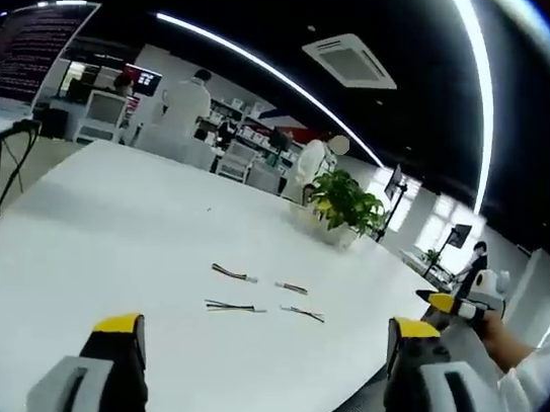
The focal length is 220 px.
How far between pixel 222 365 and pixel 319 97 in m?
4.73

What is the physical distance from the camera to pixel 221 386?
0.500ft

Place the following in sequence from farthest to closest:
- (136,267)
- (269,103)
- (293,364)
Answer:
(269,103)
(136,267)
(293,364)

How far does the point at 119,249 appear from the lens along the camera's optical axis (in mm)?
260

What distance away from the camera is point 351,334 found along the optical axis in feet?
1.11

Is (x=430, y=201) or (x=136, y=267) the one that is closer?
(x=136, y=267)

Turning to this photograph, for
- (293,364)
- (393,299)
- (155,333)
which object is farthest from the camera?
(393,299)

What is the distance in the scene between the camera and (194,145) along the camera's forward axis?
1.14 meters

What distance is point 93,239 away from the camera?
0.785ft

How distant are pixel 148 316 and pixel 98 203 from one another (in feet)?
0.94

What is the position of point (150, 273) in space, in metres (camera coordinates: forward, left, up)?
(0.257, 0.178, -0.095)

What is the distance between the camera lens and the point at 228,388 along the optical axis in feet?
0.50

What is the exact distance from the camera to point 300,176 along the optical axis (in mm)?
1832

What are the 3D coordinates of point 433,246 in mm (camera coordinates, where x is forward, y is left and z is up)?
(4081, -3846, -908)

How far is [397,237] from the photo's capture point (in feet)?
16.09

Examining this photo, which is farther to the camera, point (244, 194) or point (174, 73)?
point (174, 73)

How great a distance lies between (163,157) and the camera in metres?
0.99

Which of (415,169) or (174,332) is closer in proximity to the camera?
(174,332)

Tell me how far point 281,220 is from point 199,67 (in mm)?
5382

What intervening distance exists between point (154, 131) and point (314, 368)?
1215mm

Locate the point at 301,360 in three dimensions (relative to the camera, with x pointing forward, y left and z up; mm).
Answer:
(233, -37, -209)

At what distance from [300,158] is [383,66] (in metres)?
1.73

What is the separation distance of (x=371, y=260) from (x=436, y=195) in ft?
16.72
